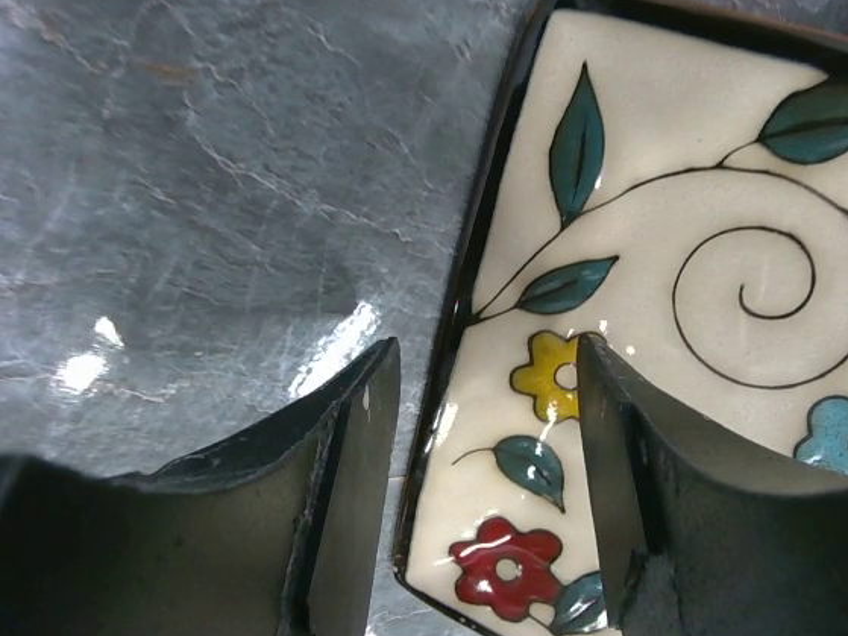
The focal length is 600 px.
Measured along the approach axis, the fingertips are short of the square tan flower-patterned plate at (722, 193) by 17 millimetres.
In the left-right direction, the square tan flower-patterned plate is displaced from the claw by 52 millimetres to the right.
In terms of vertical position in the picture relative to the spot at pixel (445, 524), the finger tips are further up.
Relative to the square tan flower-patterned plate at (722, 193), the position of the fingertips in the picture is lower.
